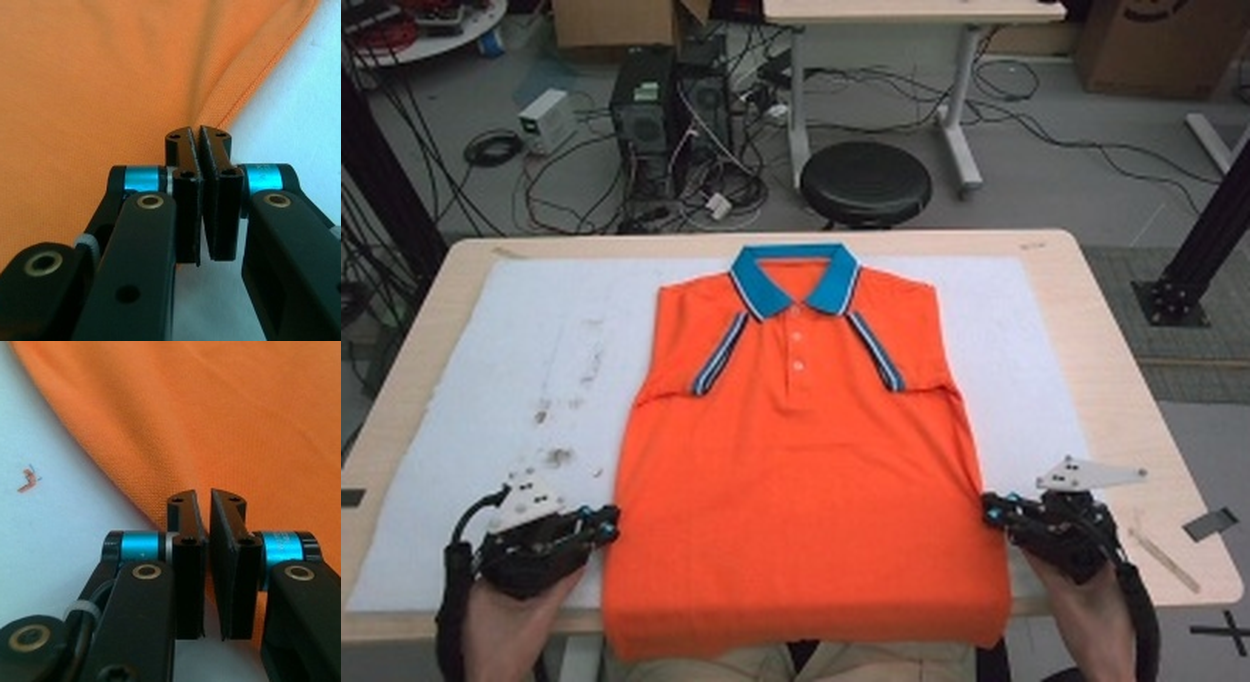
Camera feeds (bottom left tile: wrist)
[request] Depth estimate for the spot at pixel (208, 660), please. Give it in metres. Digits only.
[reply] 0.103
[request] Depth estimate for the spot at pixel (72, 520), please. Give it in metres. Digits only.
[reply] 0.125
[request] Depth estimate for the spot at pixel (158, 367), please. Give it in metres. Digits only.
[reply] 0.175
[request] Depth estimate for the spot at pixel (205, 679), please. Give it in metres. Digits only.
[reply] 0.100
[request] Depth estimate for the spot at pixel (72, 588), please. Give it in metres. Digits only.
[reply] 0.111
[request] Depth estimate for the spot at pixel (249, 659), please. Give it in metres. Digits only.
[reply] 0.104
